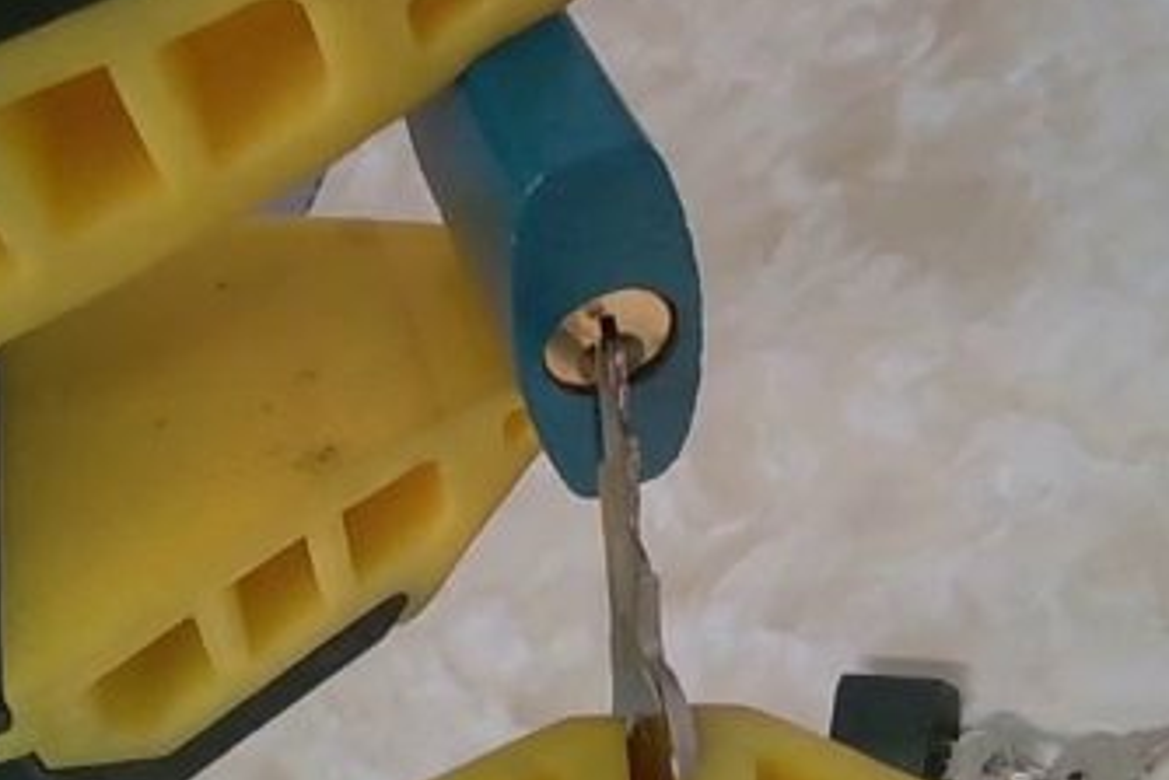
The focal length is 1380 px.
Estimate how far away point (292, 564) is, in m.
0.123
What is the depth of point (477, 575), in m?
0.465
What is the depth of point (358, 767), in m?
0.455
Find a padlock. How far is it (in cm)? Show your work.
Position in the image: (582, 239)
Opposite edges: (489, 298), (681, 214)
Size in pixels = sqrt((681 - 489)^2 + (298 - 214)^2) = 210 px
True size ≈ 1.6 cm
Distance = focal length * true size / size in pixels = 1380 * 1.6 / 210 = 10.5 cm
